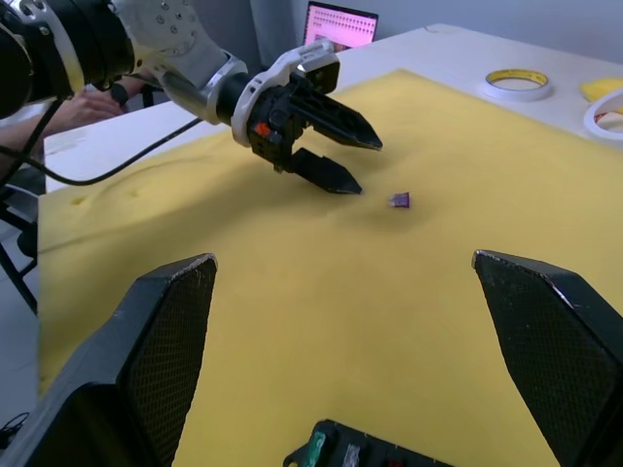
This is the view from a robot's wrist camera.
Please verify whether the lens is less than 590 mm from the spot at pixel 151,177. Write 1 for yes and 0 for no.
1
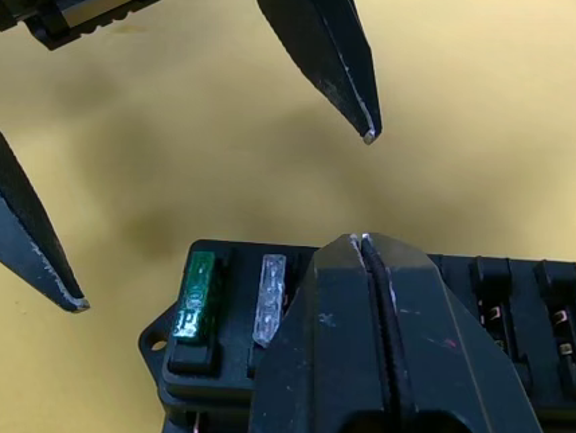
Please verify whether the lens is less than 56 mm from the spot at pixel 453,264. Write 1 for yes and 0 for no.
0
